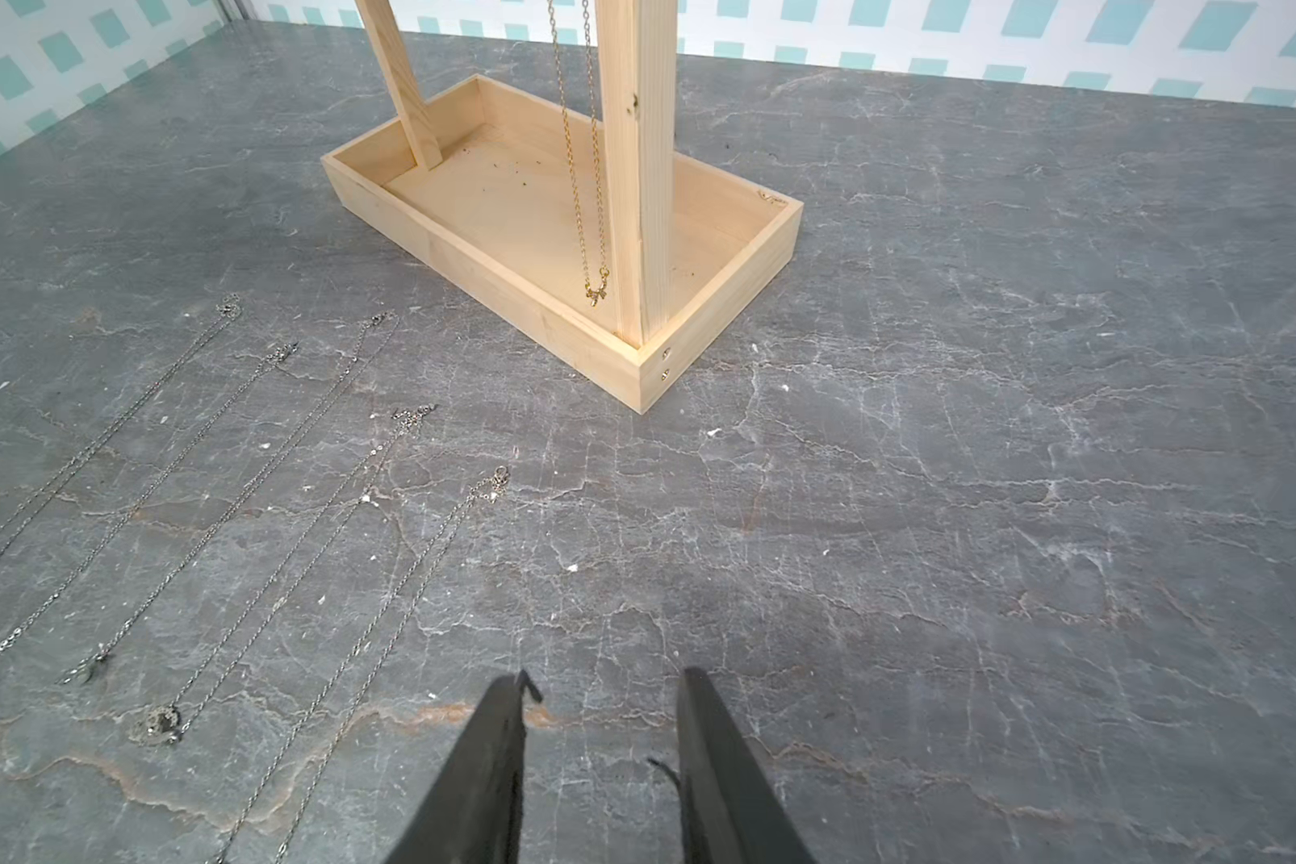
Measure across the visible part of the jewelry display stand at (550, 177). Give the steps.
True size ≈ 29.0 cm
Endpoints: (329, 177), (740, 177)
Apparent size = 740 - 329 = 411 px
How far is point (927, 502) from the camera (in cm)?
24.7
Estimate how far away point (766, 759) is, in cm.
19.4
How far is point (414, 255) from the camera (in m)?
0.382
